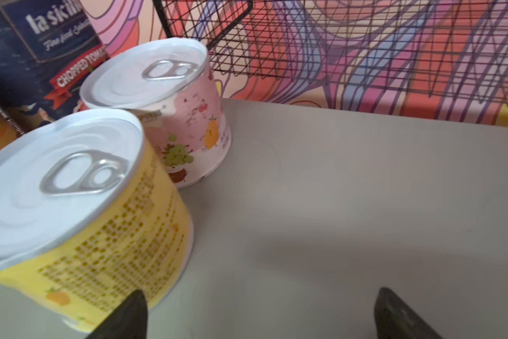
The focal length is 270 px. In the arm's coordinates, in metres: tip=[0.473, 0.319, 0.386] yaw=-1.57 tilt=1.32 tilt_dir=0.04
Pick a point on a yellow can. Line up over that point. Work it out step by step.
Yellow can: pixel (68, 219)
Going straight down, the gripper lands at: (263, 326)
Gap right in the image: about -0.053 m
Gap up in the image: about 0.014 m
Image right, in the arm's axes = (cos(yaw), sin(yaw)) = (cos(-1.57), sin(-1.57)) = (0.001, -1.000)
Image up, in the arm's axes = (-sin(yaw), cos(yaw)) = (1.000, 0.001)
Move = gap right * image right + gap up * image up = -0.053 * (0.001, -1.000) + 0.014 * (1.000, 0.001) = (0.014, 0.053) m
Target = tip + move = (0.473, 0.319) + (0.014, 0.053) = (0.487, 0.372) m
Distance to move = sqrt(0.014^2 + 0.053^2) = 0.055 m
Lined up to begin with (within 0.02 m)? 0.055 >= 0.02, so no
